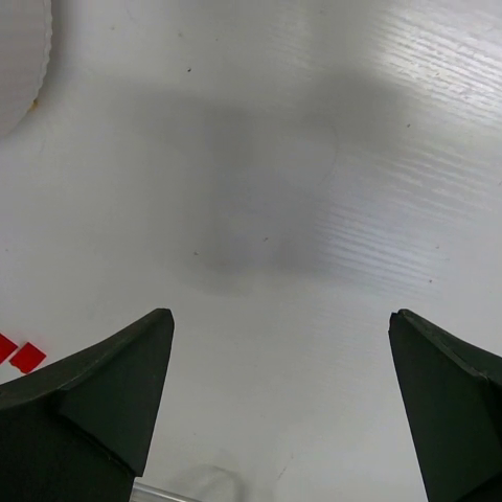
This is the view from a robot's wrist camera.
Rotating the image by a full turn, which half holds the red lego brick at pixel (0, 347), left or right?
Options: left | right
left
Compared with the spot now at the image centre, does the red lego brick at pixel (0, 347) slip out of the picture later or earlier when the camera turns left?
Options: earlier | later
later
